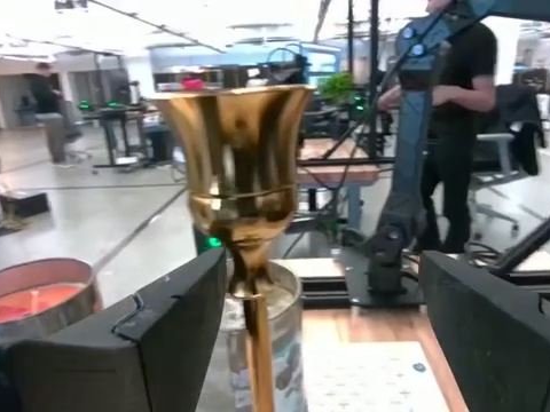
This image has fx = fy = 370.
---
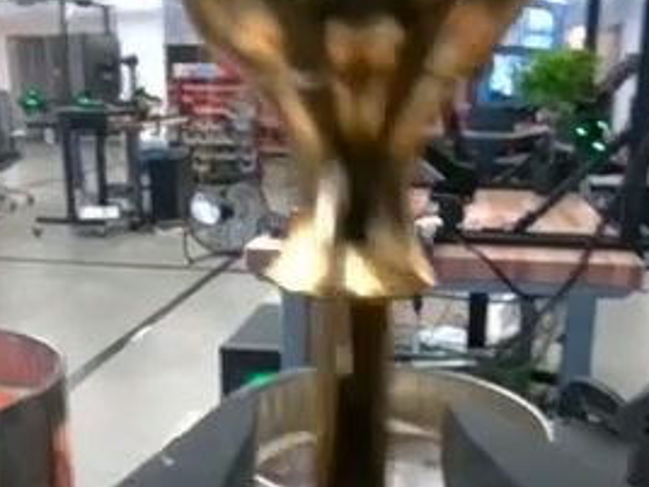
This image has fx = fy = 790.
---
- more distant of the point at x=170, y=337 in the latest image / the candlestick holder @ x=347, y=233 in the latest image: The point at x=170, y=337 in the latest image.
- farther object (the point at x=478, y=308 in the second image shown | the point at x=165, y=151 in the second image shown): The point at x=165, y=151 in the second image shown.
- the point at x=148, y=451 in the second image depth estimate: 2.48 meters.
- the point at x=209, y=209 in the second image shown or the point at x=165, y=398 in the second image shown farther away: The point at x=209, y=209 in the second image shown.
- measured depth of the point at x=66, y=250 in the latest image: 5.12 meters.
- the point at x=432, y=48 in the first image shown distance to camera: 0.46 meters.
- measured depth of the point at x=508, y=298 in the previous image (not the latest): 0.07 meters.
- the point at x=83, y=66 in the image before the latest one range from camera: 4.94 meters.
